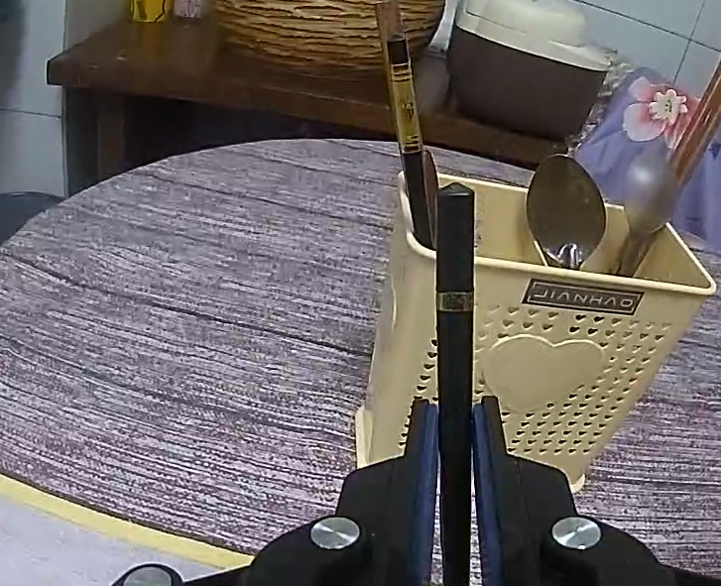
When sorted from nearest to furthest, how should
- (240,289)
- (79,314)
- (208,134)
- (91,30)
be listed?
(79,314) → (240,289) → (91,30) → (208,134)

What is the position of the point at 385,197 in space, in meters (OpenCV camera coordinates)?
(0.023, -0.092, 0.583)

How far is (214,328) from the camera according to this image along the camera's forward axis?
398 millimetres

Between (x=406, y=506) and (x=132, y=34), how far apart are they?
104.8cm

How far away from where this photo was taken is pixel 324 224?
1.721 feet

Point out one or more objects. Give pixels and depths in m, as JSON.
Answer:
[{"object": "woven basin", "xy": [326, 17], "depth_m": 0.776}, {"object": "table", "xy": [156, 310], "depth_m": 0.399}, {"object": "black chopstick", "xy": [454, 310], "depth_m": 0.100}, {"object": "cream holder", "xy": [554, 348], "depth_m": 0.253}]

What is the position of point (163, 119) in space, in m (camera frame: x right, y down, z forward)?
(-0.342, -0.286, 0.968)

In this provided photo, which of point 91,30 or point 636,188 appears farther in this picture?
point 91,30

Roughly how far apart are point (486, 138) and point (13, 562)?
30.15 inches

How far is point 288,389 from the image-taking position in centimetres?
36.6

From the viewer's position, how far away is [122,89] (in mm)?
803

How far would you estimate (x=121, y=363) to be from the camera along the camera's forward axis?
0.35 meters

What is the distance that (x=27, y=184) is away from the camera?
963 mm

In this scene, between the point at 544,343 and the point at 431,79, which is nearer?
the point at 544,343

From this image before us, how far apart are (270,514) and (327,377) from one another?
106 mm

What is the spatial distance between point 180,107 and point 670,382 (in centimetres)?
90.0

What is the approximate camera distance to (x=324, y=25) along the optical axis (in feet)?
2.58

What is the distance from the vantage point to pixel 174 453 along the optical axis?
0.31 m
